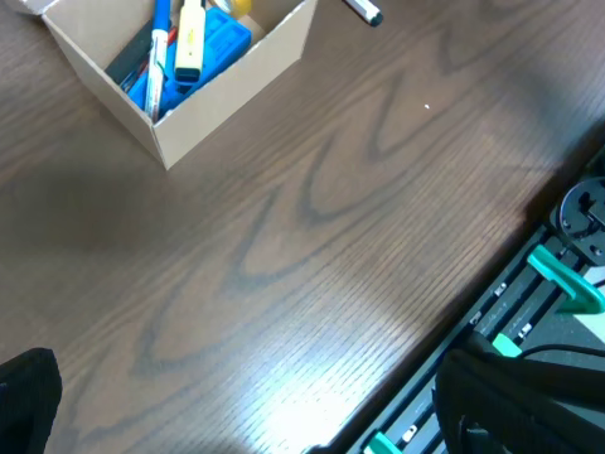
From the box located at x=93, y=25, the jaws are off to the right as seen in the photo.
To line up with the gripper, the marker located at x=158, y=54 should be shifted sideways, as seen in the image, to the right.
